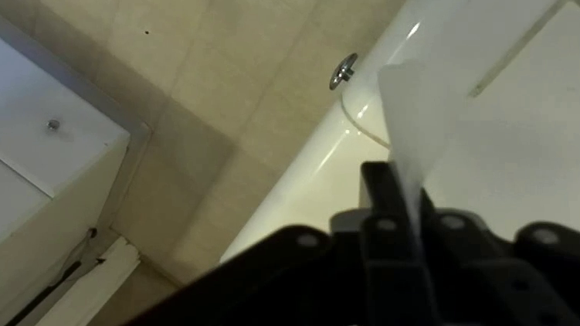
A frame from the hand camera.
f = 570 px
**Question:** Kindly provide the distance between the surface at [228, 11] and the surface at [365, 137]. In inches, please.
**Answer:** 47.4 inches

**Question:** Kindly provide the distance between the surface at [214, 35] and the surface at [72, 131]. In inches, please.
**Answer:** 18.2 inches

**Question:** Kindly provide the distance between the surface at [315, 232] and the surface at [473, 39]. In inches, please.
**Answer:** 4.9 inches

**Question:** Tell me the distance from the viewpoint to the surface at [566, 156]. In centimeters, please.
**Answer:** 22.3 centimeters

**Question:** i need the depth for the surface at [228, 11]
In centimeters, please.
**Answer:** 138.7 centimeters

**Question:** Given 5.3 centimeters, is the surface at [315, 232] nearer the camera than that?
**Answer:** nope

